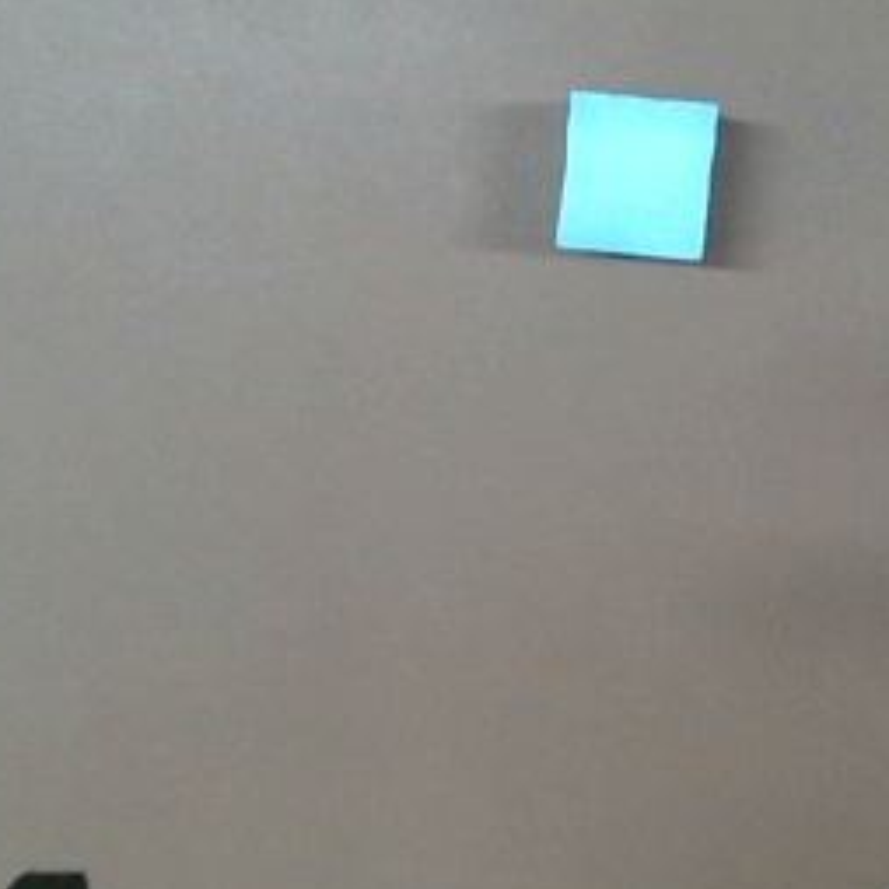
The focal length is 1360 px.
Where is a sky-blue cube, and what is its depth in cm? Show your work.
Location: (642, 152)
Endpoints: (631, 252), (645, 99)
Size in the image = sqrt((645 - 631)**2 + (252 - 99)**2) = 154 px
Physical size ~ 6.0 cm
Distance = focal length * physical size / size in the image = 1360 * 6.0 / 154 = 53.0 cm
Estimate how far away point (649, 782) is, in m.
0.647
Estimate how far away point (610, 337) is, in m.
0.612
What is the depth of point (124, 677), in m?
0.650
